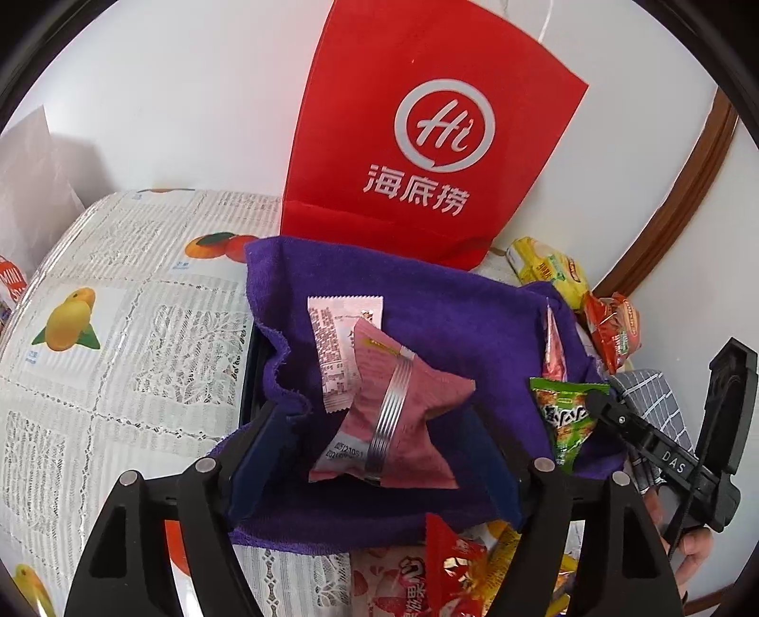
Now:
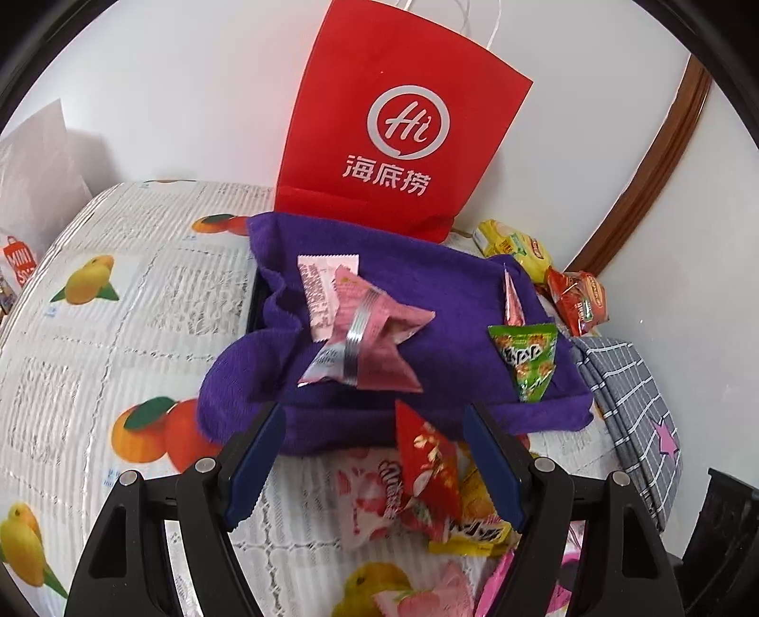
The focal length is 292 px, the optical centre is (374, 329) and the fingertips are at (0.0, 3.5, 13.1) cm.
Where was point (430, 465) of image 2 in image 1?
[460, 592]
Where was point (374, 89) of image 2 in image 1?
[403, 83]
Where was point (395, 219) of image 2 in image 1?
[426, 243]
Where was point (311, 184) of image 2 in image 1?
[325, 200]
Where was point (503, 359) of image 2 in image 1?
[542, 416]
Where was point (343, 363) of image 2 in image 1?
[364, 463]
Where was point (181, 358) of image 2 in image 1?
[169, 433]
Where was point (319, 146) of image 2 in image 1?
[335, 153]
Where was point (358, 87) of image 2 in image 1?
[383, 79]
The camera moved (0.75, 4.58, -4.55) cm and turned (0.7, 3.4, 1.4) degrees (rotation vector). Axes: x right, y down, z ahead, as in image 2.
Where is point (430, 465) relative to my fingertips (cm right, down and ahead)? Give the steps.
Same point in image 1: (460, 592)
Lens distortion: too large to triangulate
Depth ≈ 12.8 cm
Right of the camera ≈ 2.7 cm
Down from the camera ≈ 6.6 cm
From the fingertips = (right, down, depth) − fingertips = (2.7, 6.6, 12.8) − (0.0, 3.5, 13.1) = (2.7, 3.1, -0.3) cm
Between the fingers? no
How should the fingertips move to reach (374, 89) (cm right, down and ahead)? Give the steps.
Same point in image 1: (403, 83)
Lens distortion: too large to triangulate
Depth ≈ 20.2 cm
Right of the camera ≈ 0.0 cm
Down from the camera ≈ -22.3 cm
From the fingertips = (right, down, depth) − fingertips = (0.0, -22.3, 20.2) − (0.0, 3.5, 13.1) = (0.0, -25.8, 7.1) cm
Between the fingers? no
